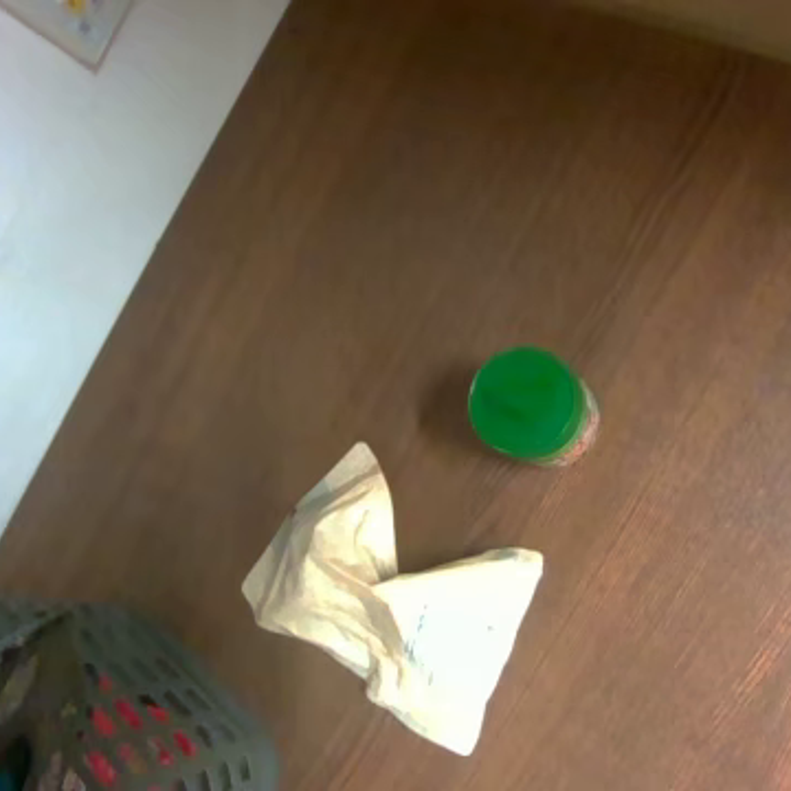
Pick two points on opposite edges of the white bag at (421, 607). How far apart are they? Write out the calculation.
Physical size ≈ 19.2 cm
Edge pixels: (285, 523), (505, 660)
Size in pixels = √((505 − 285)² + (660 − 523)²) = 259 px
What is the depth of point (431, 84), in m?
0.593
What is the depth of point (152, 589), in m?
0.598
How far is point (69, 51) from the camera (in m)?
0.528
